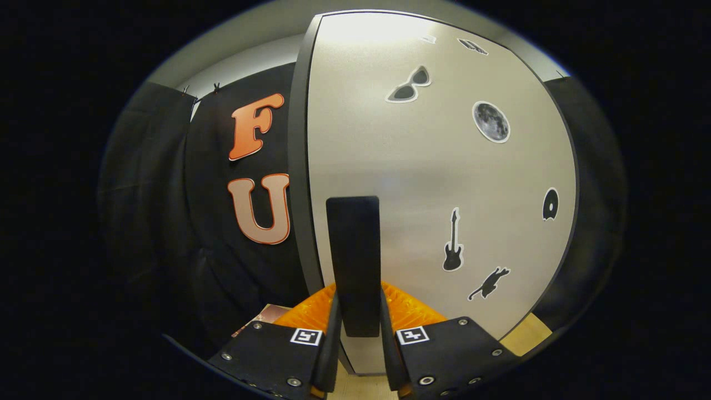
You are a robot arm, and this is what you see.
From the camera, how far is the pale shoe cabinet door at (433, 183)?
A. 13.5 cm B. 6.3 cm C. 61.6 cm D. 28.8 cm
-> A. 13.5 cm
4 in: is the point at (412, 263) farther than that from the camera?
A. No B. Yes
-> B. Yes
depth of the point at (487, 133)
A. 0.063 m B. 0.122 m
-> B. 0.122 m
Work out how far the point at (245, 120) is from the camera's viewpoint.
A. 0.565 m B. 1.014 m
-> A. 0.565 m
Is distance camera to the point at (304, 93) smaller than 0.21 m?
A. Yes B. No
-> A. Yes
